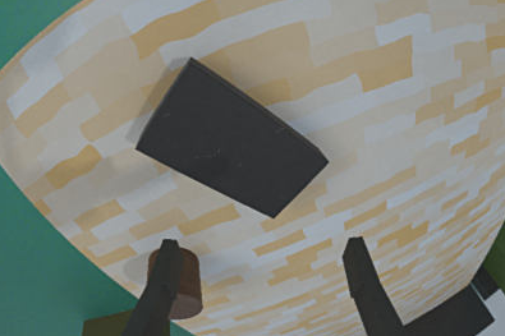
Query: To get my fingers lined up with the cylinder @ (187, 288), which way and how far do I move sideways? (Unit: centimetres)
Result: 7.5 cm to the left
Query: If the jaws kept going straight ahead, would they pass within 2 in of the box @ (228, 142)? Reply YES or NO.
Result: YES
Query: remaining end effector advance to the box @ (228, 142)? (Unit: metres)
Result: Approximately 0.093 m
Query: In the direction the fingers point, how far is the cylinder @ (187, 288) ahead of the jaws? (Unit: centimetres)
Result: Approximately 4.6 cm
